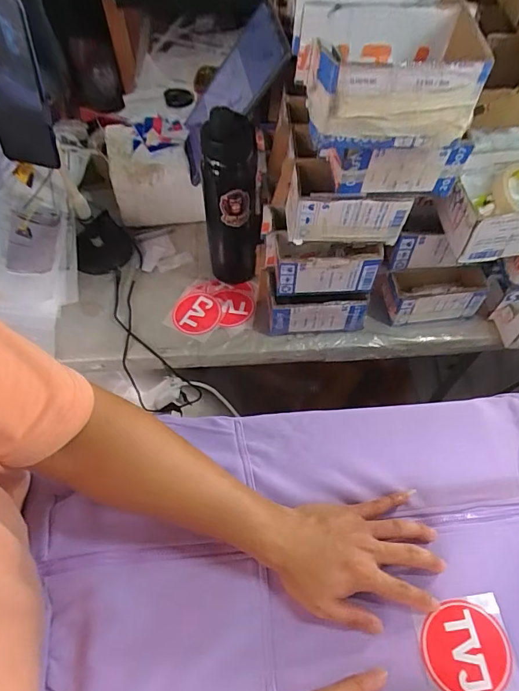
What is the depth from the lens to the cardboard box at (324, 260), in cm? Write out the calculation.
Edge pixels: (265, 262), (382, 262)
True span across the view: about 17.9 cm
Span in the image = 382 - 265 = 117 px
Focal length: about 420 px
Distance = focal length * true span / span in the image = 420 * 17.9 / 117 = 64.3 cm
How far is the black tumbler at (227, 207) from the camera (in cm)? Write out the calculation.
Edge pixels: (223, 107), (238, 284)
True span across the view: about 28.9 cm
Span in the image = sqrt((238 - 223)^2 + (284 - 107)^2) = 178 px
Distance = focal length * true span / span in the image = 420 * 28.9 / 178 = 68.2 cm
